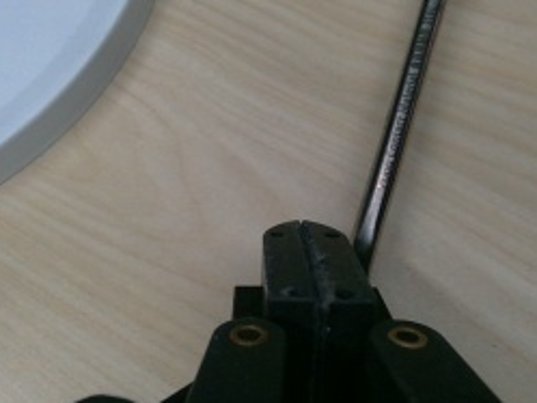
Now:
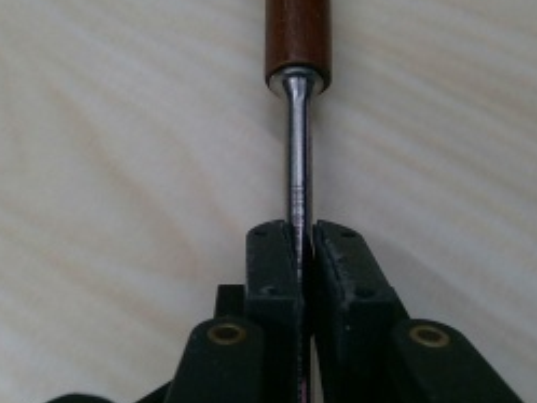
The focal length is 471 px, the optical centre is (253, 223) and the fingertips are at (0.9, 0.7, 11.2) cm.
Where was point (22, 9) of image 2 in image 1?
[189, 77]
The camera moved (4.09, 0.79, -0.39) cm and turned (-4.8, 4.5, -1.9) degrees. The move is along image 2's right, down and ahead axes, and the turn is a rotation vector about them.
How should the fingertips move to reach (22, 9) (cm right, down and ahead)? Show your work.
Same point in image 1: (189, 77)
Lens distortion: small
Without the rotation = (189, 77) rotated by (4.8, -4.5, 1.9) degrees = (154, 27)
Shift in x = 154 − 22 = 132 px
Pixels from centre = 154 − 253 = -99 px
Depth = (focal length × move right − pixels from centre × move ahead) / shift = (471 × 4.09 − (-99) × (-0.39)) / 132 = (1926.39 − 38.61) / 132 = 1887.78 / 132 = 14.3 cm
Right of the camera = (x − centre x) × depth / focal length = (22 − 253) × 14.3 / 471 = -7.0 cm
Down from the camera = (y − centre y) × depth / focal length = (9 − 223) × 14.3 / 471 = -6.5 cm
From the fingertips = (right, down, depth) − fingertips = (-7.0, -6.5, 14.3) − (0.9, 0.7, 11.2) = (-7.9, -7.2, 3.1) cm
Between the fingers? no
